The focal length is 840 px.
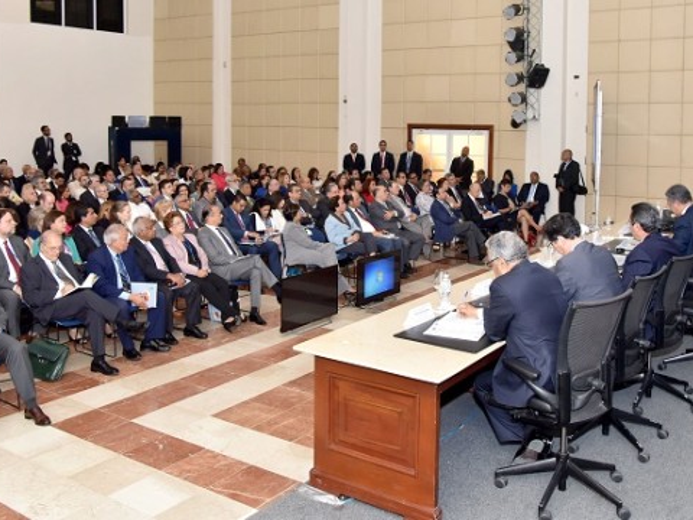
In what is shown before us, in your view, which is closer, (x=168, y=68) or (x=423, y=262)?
(x=423, y=262)

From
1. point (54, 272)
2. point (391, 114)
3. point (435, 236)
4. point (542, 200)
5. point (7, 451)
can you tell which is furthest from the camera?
point (391, 114)

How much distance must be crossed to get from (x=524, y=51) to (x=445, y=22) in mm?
2041

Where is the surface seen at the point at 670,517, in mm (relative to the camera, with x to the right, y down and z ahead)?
(1679, 1338, 4460)

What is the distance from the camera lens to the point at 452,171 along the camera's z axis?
16.3m

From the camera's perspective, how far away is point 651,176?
1502 cm

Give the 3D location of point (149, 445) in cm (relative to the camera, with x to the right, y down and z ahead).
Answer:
(-129, 122, 546)

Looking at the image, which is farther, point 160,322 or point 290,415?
point 160,322

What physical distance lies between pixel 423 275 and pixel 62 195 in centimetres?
519

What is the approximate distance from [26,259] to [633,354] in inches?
190

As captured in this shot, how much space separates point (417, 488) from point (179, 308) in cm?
536

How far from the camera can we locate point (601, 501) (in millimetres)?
4661

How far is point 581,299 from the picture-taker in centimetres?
521

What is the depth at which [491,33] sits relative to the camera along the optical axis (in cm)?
1609

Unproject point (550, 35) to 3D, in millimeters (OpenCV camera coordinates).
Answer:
(3660, -4030, 15319)

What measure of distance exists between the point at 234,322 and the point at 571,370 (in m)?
4.62

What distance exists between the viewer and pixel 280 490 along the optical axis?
4.83 metres

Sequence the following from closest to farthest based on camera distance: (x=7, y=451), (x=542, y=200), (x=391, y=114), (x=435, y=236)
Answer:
(x=7, y=451) → (x=435, y=236) → (x=542, y=200) → (x=391, y=114)

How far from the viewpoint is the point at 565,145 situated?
15569 mm

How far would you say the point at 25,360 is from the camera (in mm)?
5744

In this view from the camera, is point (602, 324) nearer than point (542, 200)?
Yes

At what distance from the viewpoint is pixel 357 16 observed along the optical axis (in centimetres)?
1744

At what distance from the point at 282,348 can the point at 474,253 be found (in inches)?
212
